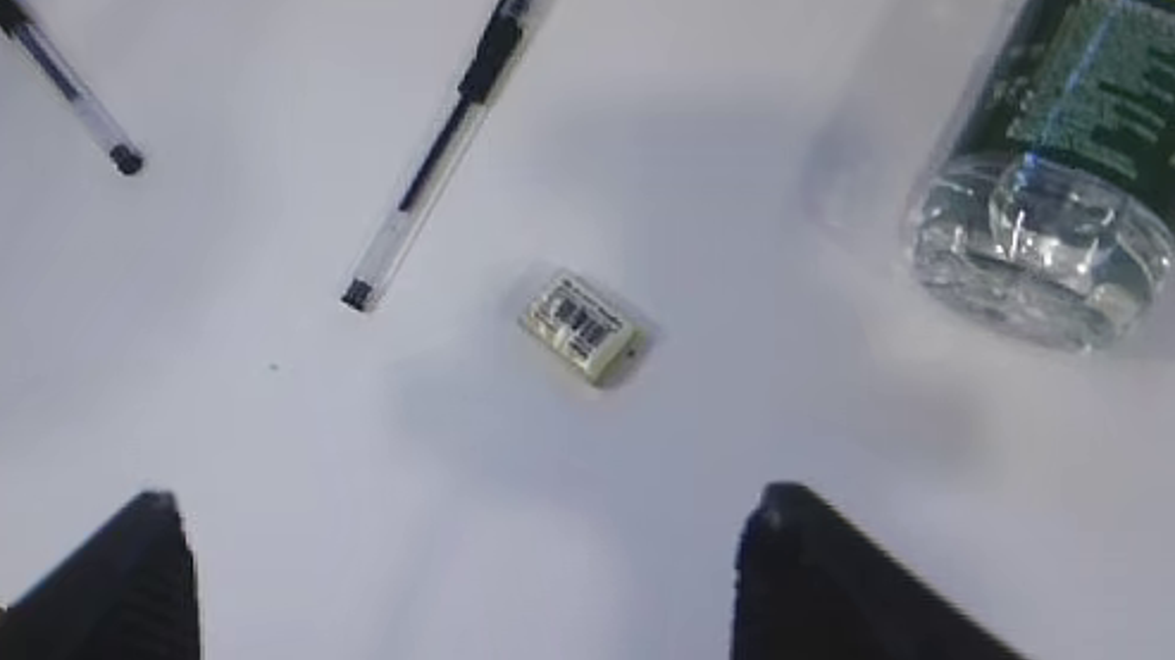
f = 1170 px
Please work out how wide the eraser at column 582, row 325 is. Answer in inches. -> About 0.9 inches.
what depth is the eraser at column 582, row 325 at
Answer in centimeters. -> About 35.9 centimeters.
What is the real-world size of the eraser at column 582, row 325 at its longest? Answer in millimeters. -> About 33 millimeters.
